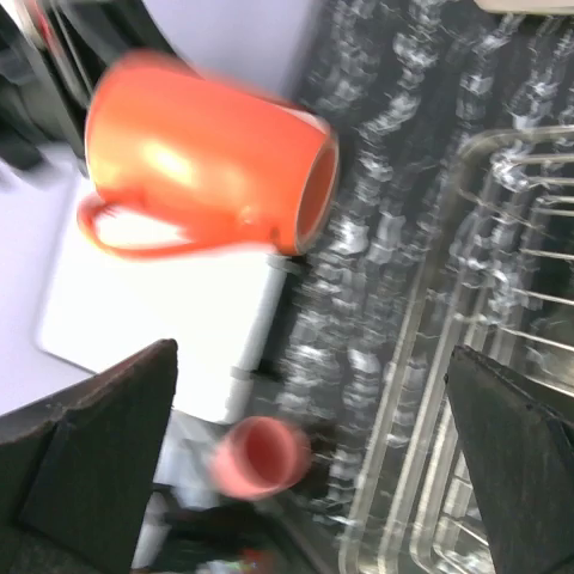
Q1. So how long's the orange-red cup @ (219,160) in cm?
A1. 11.6

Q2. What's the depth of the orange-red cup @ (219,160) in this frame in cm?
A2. 20.2

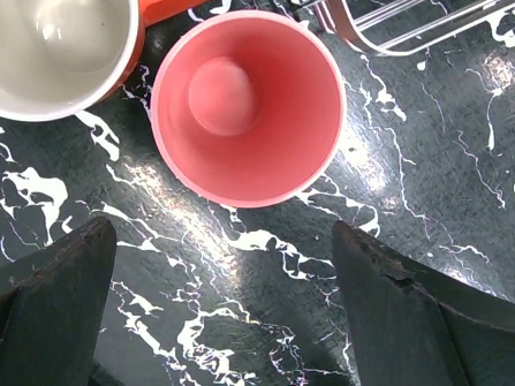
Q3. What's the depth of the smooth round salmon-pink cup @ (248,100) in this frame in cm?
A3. 27.8

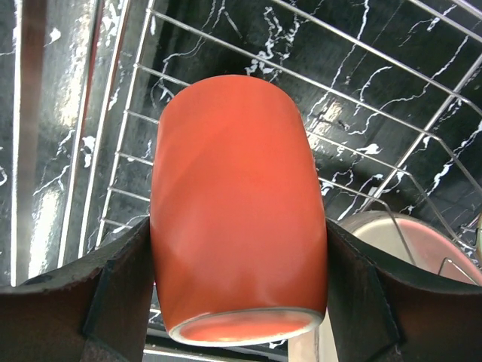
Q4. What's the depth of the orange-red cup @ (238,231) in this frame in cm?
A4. 9.7

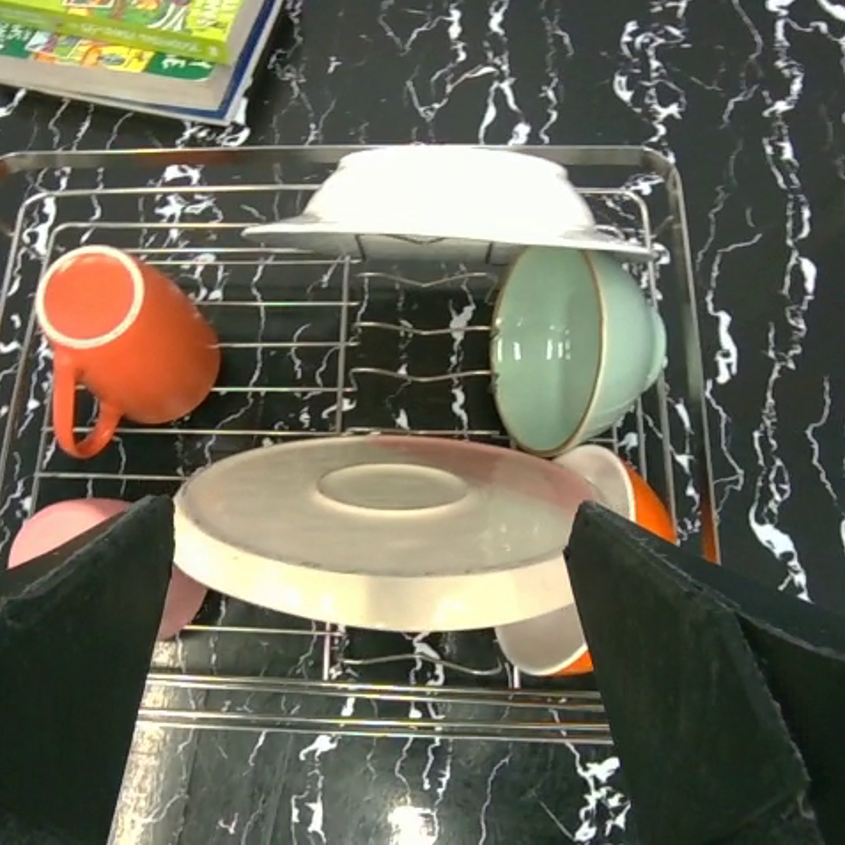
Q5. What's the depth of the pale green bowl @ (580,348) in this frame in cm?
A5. 38.3

